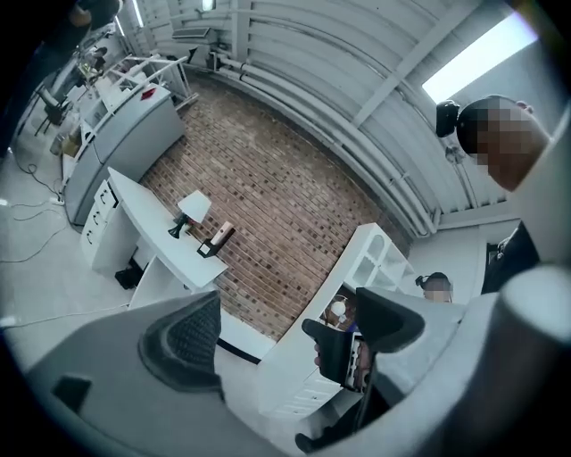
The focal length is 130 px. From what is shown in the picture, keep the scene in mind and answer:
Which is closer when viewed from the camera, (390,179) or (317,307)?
(317,307)

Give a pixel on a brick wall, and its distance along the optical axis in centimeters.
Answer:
(268, 192), 128.5 centimeters

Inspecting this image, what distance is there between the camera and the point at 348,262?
1.116 metres

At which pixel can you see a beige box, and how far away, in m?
[221,233], 0.932 m

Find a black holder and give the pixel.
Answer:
[206, 250]

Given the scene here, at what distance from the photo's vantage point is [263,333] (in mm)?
1111

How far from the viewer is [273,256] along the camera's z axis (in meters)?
1.224

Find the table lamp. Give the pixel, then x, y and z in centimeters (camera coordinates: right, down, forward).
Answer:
[188, 211], at (-62.0, -8.8, 73.4)

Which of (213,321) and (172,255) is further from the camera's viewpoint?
(172,255)

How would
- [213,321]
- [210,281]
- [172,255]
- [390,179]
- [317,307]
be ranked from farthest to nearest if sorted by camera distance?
[390,179], [317,307], [210,281], [172,255], [213,321]

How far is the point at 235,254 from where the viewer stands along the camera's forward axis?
115.8 cm

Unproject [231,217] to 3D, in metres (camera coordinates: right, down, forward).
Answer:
(-0.517, -0.079, 1.189)

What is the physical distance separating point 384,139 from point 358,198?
800mm

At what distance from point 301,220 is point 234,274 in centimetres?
80.8

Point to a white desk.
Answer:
[134,210]

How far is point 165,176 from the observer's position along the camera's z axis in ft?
3.563

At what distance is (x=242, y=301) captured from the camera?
1116 millimetres

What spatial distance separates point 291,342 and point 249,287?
62.3 centimetres

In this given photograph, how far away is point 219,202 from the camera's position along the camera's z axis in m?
1.181

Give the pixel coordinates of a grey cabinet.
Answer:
(125,146)

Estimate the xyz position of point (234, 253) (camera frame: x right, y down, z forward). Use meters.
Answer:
(-0.481, 0.254, 1.157)

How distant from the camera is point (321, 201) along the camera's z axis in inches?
54.63

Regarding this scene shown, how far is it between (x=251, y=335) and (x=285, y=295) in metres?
0.525
